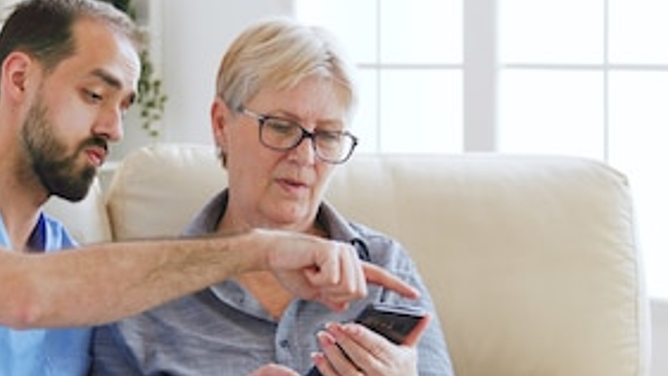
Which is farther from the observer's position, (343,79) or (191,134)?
(191,134)

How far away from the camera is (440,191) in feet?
9.47

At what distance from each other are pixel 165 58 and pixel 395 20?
1057mm

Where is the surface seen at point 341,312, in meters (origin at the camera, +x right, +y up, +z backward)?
(0.01, -0.16, -2.60)

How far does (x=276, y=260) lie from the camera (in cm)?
232

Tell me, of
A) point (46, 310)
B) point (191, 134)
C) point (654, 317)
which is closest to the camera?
point (46, 310)

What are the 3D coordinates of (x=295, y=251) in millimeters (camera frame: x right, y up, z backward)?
(-44, -73, -2325)

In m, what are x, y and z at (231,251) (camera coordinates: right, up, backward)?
(-0.12, -0.07, -2.31)

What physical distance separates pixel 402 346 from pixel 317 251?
165 mm

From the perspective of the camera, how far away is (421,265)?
9.30ft

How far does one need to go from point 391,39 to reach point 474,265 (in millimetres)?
2202

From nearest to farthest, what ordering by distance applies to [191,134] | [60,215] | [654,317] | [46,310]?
[46,310]
[60,215]
[654,317]
[191,134]

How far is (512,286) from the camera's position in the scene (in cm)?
284

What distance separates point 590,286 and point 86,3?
0.83 m

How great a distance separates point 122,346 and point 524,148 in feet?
6.93

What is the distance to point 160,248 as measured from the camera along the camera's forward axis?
7.59ft

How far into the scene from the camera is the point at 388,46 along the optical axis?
501cm

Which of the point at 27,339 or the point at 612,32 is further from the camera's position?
the point at 612,32

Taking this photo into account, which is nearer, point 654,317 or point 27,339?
point 27,339

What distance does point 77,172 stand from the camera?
98.8 inches

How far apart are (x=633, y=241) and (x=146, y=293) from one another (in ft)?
2.91

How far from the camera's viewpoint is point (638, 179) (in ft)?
13.9

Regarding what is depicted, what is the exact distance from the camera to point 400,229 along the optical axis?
9.34 feet
